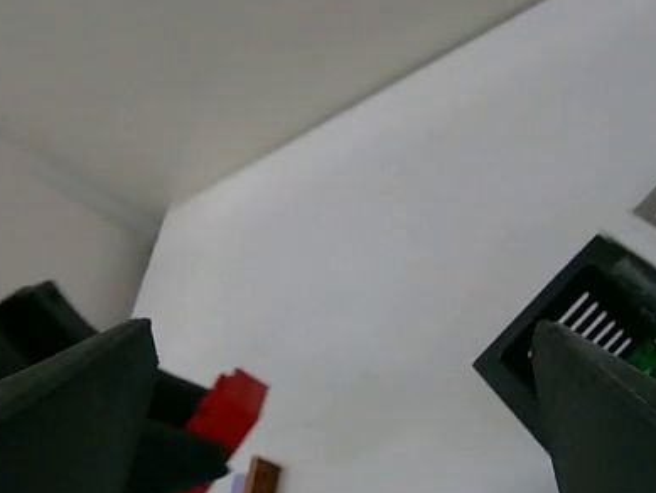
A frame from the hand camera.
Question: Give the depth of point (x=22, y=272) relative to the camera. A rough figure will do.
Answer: 102 centimeters.

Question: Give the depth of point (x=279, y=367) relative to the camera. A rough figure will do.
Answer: 72 centimeters.

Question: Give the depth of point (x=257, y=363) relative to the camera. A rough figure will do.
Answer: 75 centimeters.

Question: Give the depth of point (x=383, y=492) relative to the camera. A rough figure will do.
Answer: 54 centimeters.

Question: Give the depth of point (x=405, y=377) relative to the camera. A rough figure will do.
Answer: 59 centimeters.

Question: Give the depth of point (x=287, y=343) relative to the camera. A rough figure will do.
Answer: 73 centimeters.

